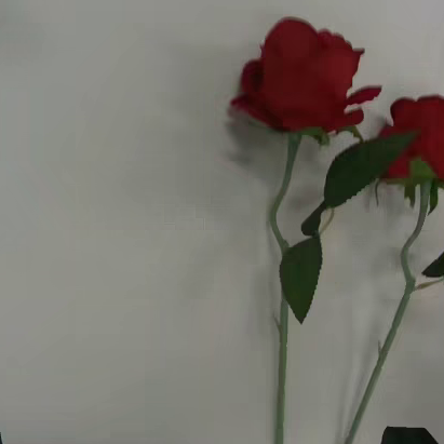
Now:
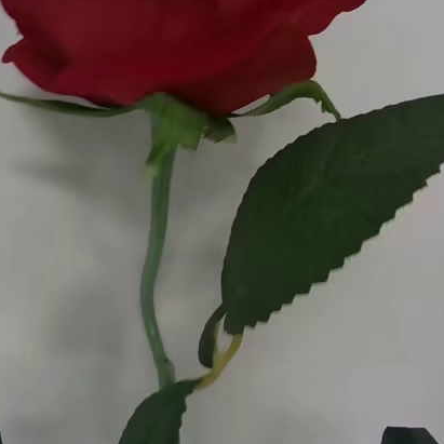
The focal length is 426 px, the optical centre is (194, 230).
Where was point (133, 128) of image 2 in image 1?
[266, 140]
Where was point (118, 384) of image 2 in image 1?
[255, 260]
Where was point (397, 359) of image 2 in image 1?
[370, 262]
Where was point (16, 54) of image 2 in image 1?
[250, 108]
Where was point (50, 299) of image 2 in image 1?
[231, 215]
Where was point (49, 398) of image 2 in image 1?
[227, 263]
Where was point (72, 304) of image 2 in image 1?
[239, 218]
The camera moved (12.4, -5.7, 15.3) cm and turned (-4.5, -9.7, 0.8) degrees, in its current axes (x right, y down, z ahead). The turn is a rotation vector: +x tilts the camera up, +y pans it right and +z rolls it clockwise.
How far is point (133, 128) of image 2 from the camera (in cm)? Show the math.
Match in image 1: (266, 140)
Lens distortion: small
Corrected for the turn = (266, 140) rotated by (4.5, 9.7, -0.8) degrees = (344, 98)
Shift in x = 344 - 133 = 211 px
Pixels from centre = 344 - 194 = 150 px
Depth = (focal length · move right - pixels from centre · move ahead) / shift = (426 · 12.4 - 150 · 15.3) / 211 = (5282.4 - 2295) / 211 = 2987.4 / 211 = 14.2 cm
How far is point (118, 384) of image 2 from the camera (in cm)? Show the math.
Match in image 1: (255, 260)
Lens distortion: small
Corrected for the turn = (255, 260) rotated by (4.5, 9.7, -0.8) degrees = (331, 226)
Shift in x = 331 - 118 = 213 px
Pixels from centre = 331 - 194 = 137 px
Depth = (focal length · move right - pixels from centre · move ahead) / shift = (426 · 12.4 - 137 · 15.3) / 213 = (5282.4 - 2096.1) / 213 = 3186.3 / 213 = 15.0 cm
